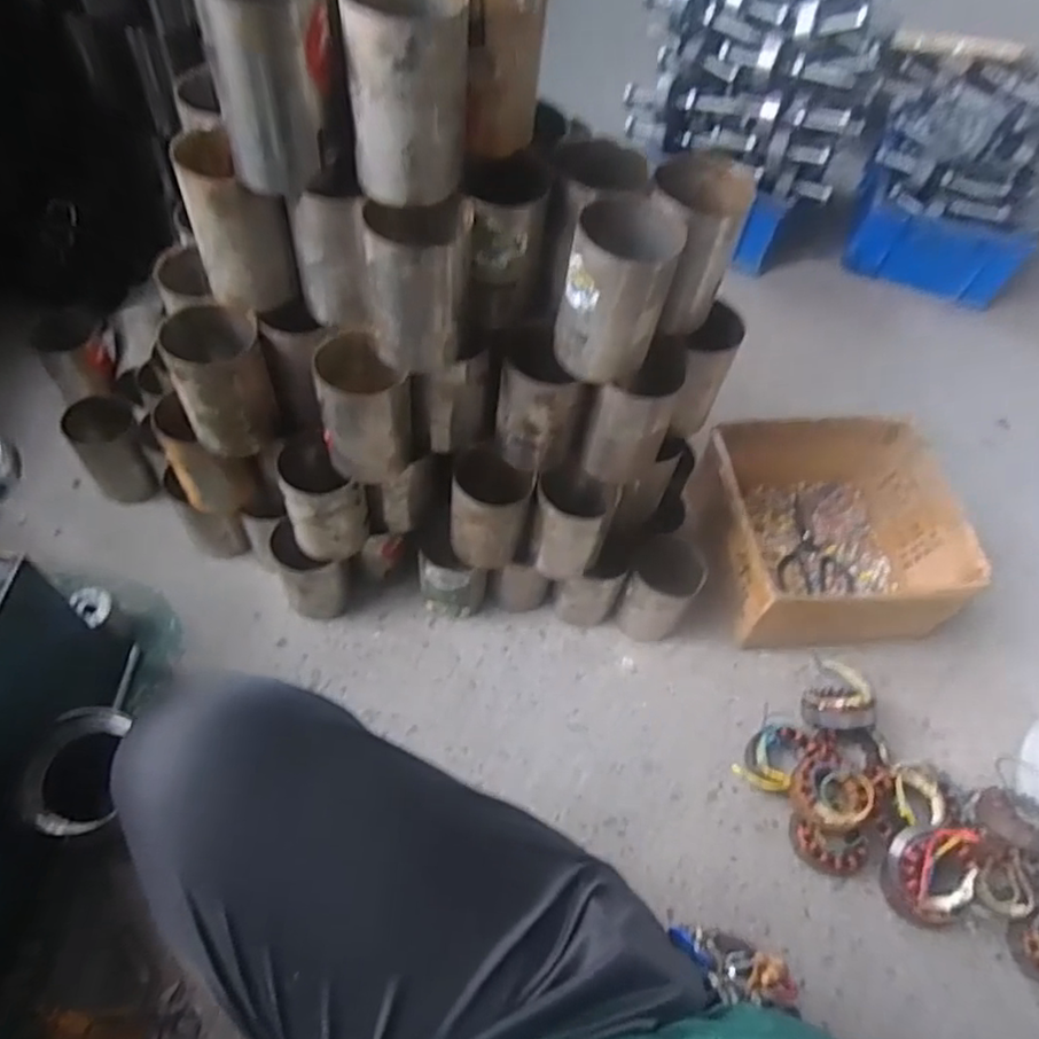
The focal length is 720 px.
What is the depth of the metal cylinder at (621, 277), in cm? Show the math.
Edge pixels: (643, 195), (582, 382)
Real size: about 18.1 cm
Size in the image = sqrt((643 - 582)^2 + (382 - 195)^2) = 197 px
Distance from the camera = focal length * real size / size in the image = 720 * 18.1 / 197 = 66.2 cm
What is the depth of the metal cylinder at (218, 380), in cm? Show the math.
Edge pixels: (193, 306), (248, 457)
Real size: about 16.7 cm
Size in the image = sqrt((248 - 193)^2 + (457 - 306)^2) = 161 px
Distance from the camera = focal length * real size / size in the image = 720 * 16.7 / 161 = 74.7 cm
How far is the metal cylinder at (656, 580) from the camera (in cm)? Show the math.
Edge pixels: (686, 537), (635, 641)
Real size: about 15.2 cm
Size in the image = sqrt((686 - 635)^2 + (641 - 537)^2) = 116 px
Distance from the camera = focal length * real size / size in the image = 720 * 15.2 / 116 = 94.3 cm
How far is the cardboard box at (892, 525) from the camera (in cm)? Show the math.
Edge pixels: (698, 533), (975, 533)
Real size: about 39.6 cm
Size in the image = 975 - 698 = 277 px
Distance from the camera = focal length * real size / size in the image = 720 * 39.6 / 277 = 102.9 cm
